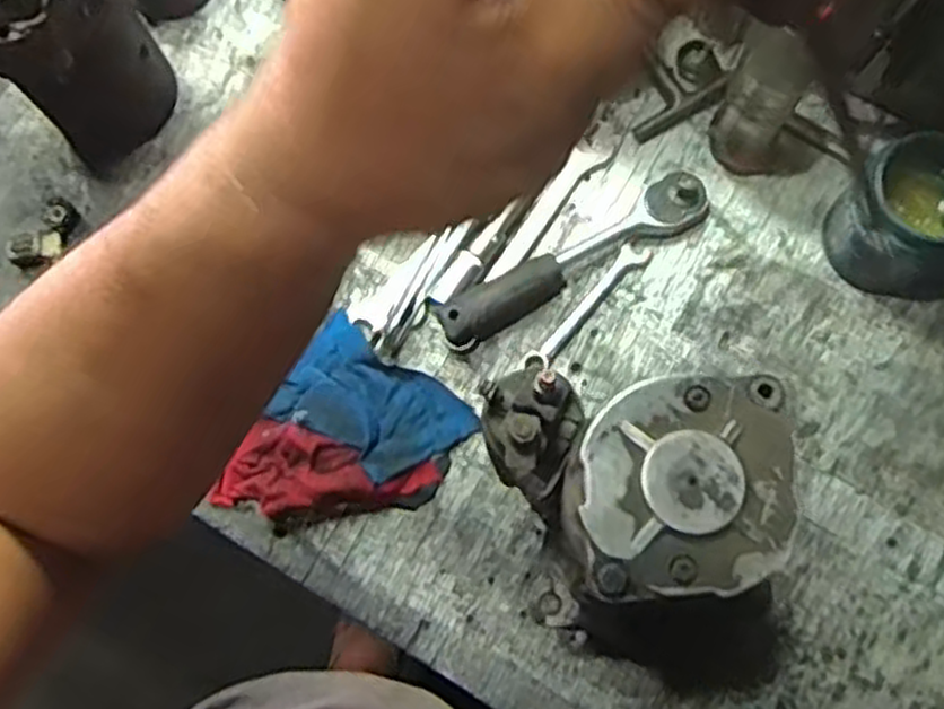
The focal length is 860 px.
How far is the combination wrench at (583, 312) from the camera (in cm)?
70.4
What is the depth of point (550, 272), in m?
0.68
